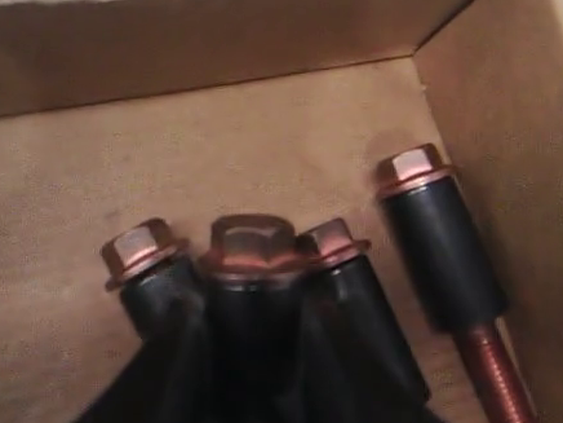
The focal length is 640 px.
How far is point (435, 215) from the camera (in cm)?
15.7
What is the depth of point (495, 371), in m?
0.16
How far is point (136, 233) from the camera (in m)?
0.15
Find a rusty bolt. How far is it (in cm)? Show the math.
Location: (138, 249)
Opposite edges: (107, 267), (171, 230)
Span in pixels = sqrt((171 - 107)^2 + (267 - 230)^2) = 74 px
True span ≈ 1.7 cm
Distance = focal length * true span / span in pixels = 640 * 1.7 / 74 = 14.7 cm
